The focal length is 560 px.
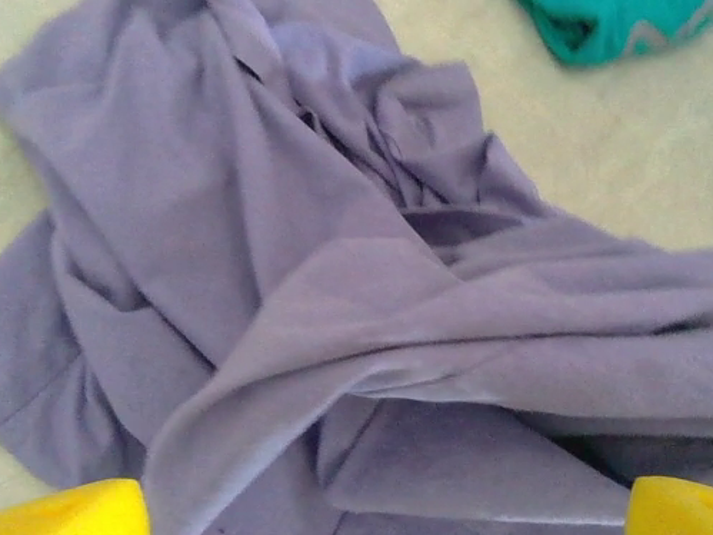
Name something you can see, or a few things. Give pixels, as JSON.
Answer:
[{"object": "shirt", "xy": [362, 296]}]

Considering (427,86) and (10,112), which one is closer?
(10,112)

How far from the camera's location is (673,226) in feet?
1.448

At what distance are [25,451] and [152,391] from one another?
60 millimetres

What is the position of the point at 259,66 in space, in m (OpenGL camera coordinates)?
(-0.049, 0.102, -0.294)

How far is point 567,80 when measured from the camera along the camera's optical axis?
451 millimetres

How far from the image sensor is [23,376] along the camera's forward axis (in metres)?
0.242

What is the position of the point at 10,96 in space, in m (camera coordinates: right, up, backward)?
(-0.160, 0.079, -0.271)

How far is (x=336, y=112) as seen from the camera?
320 mm

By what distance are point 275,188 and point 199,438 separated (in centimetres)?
15.4

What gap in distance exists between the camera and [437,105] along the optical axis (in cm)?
37.6

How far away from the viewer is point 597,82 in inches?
18.25

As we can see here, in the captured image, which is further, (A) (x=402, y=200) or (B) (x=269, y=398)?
(A) (x=402, y=200)

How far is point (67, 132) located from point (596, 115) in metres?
0.382

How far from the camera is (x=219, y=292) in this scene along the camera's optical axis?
0.862 ft

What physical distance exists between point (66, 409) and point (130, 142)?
0.121 metres

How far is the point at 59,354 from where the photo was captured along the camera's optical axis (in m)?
0.247
